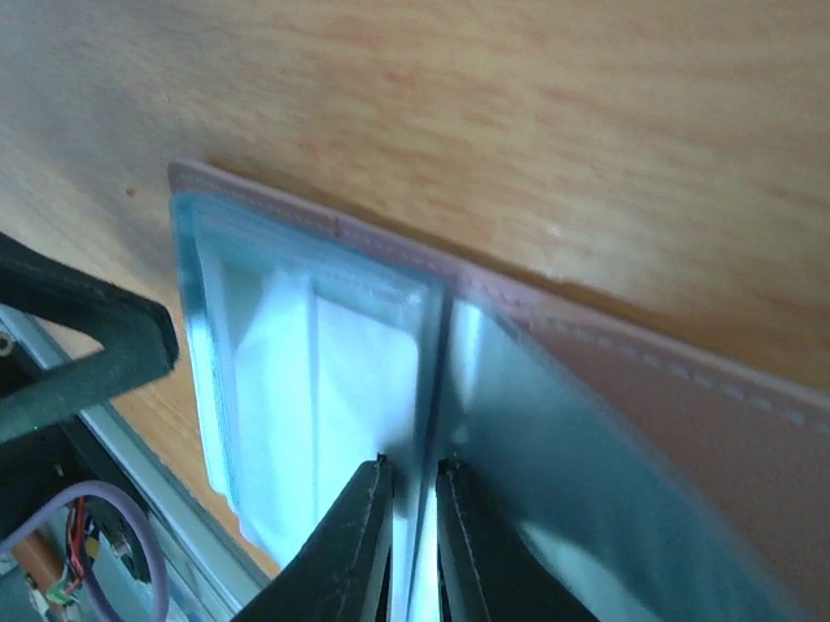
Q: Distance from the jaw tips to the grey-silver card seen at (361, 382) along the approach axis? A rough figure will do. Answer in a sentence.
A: That'd be 8 mm.
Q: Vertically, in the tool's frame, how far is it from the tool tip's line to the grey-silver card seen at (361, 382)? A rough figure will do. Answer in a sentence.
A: Go 18 mm up.
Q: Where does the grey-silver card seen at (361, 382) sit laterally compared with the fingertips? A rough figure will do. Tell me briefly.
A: Around 10 mm to the left.
